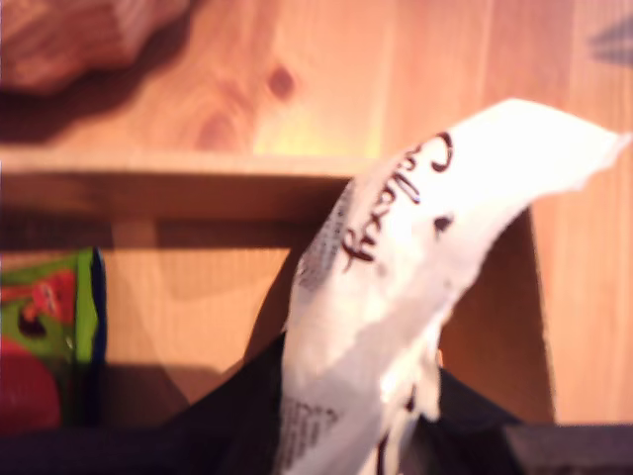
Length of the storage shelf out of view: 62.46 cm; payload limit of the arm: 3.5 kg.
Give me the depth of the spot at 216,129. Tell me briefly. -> Around 17.2 cm.
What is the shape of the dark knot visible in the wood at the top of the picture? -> Roughly oval
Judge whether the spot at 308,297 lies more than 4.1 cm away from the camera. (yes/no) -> yes
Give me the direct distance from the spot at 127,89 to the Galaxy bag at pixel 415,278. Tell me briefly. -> roughly 13.6 cm
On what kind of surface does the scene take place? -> The scene takes place on a light brown wooden surface with visible grain and knots.
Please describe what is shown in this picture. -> A dark gripper holds a crumpled white wrapper with the word "Galaxy" on it above an open wooden box, in which a green and red packet is partly visible.
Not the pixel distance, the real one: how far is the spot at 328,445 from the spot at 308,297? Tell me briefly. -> About 2.8 cm apart.
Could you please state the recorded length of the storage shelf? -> The recorded length of the storage shelf is 62.46 cm.
